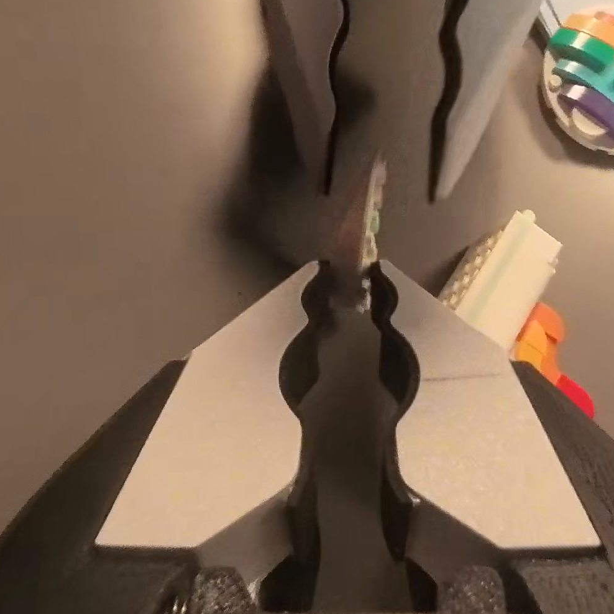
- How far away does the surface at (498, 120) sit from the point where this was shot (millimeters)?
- That's 196 millimeters.
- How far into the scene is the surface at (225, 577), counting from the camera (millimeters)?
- 61 millimeters from the camera.
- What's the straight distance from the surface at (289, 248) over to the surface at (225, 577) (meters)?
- Close to 0.129 meters.
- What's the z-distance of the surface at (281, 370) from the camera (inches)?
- About 3.7 inches.
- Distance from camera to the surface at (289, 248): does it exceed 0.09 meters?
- yes
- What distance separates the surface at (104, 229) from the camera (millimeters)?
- It's about 175 millimeters away.
